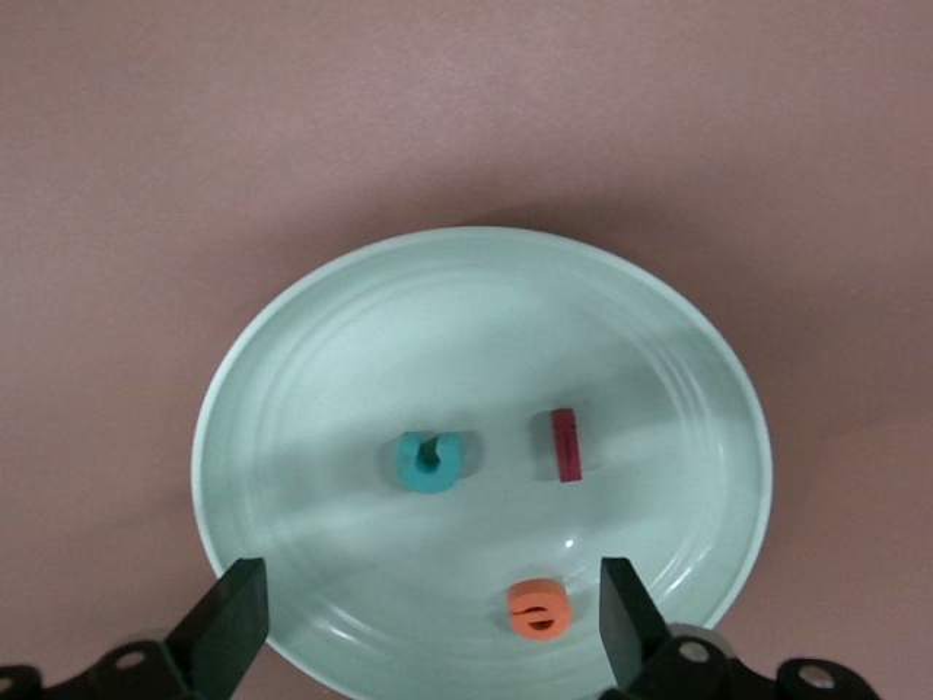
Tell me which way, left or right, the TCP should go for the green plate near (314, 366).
left
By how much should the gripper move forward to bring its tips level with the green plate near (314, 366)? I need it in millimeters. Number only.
33
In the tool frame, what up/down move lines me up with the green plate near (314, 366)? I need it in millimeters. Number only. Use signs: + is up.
56
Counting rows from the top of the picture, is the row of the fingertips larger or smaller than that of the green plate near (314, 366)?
larger
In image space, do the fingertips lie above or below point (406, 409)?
below
